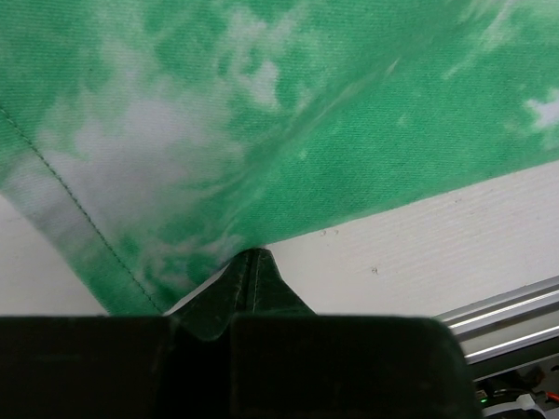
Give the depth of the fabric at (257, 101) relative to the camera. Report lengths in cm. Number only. 10.1
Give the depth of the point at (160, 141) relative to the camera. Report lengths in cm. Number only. 10.4
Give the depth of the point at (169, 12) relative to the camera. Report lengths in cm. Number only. 8.8
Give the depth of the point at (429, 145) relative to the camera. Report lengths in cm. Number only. 12.1
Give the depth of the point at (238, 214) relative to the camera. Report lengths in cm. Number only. 12.5
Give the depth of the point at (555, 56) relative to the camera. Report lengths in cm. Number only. 11.3
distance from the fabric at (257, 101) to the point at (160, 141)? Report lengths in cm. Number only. 3.0
